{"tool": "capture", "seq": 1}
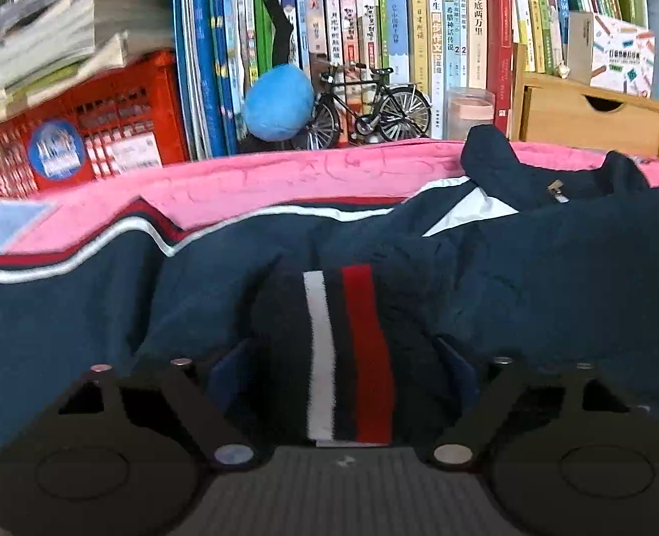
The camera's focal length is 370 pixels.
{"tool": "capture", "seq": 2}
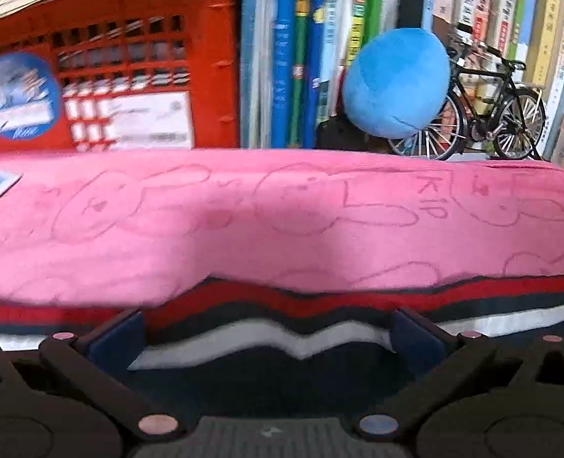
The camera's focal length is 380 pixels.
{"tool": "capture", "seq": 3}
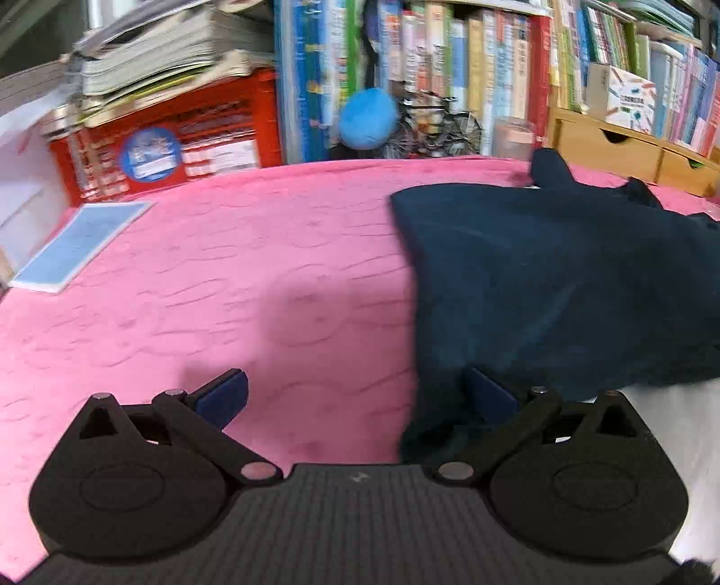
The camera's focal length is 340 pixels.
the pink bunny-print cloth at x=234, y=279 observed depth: 20.9 centimetres
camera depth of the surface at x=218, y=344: 16.6 centimetres
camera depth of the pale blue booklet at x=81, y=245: 26.4 centimetres
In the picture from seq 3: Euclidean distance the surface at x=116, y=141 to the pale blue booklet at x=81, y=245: 18.5 centimetres
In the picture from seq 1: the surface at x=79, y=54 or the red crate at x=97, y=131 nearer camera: the surface at x=79, y=54
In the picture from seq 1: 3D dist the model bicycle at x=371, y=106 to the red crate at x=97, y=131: 31.1 centimetres
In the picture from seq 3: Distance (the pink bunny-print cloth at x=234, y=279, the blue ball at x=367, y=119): 25.2 centimetres
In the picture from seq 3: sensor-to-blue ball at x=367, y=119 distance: 34.9 centimetres
